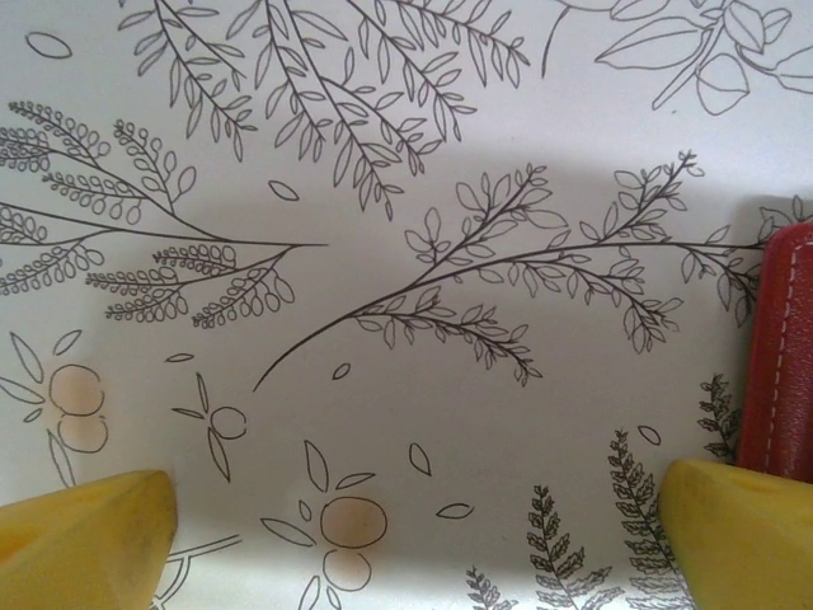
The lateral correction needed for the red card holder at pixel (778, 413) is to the right.
